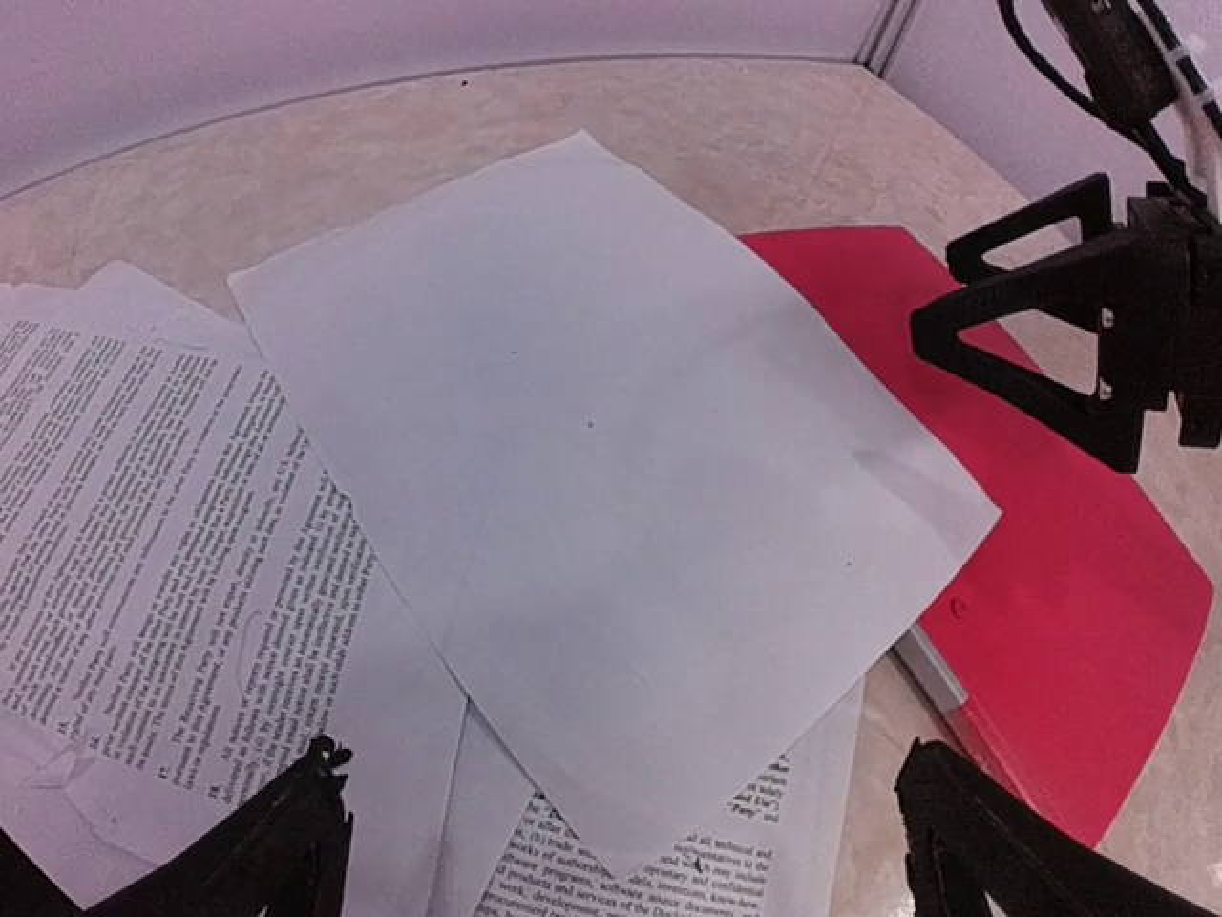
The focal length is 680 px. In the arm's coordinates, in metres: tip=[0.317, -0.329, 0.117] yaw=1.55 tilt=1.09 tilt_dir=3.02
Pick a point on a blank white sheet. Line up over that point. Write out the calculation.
Blank white sheet: at (655, 516)
Going straight down, the gripper lands at: (551, 836)
Offset right in the image ≈ 0.035 m
Offset up in the image ≈ 0.110 m
Image right, in the arm's axes = (cos(yaw), sin(yaw)) = (cos(1.55), sin(1.55)) = (0.021, 1.000)
Image up, in the arm's axes = (-sin(yaw), cos(yaw)) = (-1.000, 0.021)
Move = offset right × image right + offset up × image up = 0.035 × (0.021, 1.000) + 0.110 × (-1.000, 0.021) = (-0.109, 0.037) m
Target = tip + move = (0.317, -0.329) + (-0.109, 0.037) = (0.208, -0.292) m
Distance to move = √((-0.109)² + 0.037²) = 0.115 m
Lined up before the move (within 0.02 m)? 0.115 ≥ 0.02, so no
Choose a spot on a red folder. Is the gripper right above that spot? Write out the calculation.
Red folder: at (1066, 629)
Going straight down, the gripper lands at: (551, 836)
Offset right in the image ≈ 0.212 m
Offset up in the image ≈ 0.062 m
Image right, in the arm's axes = (cos(yaw), sin(yaw)) = (cos(1.55), sin(1.55)) = (0.021, 1.000)
Image up, in the arm's axes = (-sin(yaw), cos(yaw)) = (-1.000, 0.021)
Move = offset right × image right + offset up × image up = 0.212 × (0.021, 1.000) + 0.062 × (-1.000, 0.021) = (-0.058, 0.213) m
Target = tip + move = (0.317, -0.329) + (-0.058, 0.213) = (0.259, -0.116) m
Distance to move = √((-0.058)² + 0.213²) = 0.221 m
Lined up (within 0.02 m)? 0.221 ≥ 0.02, so no
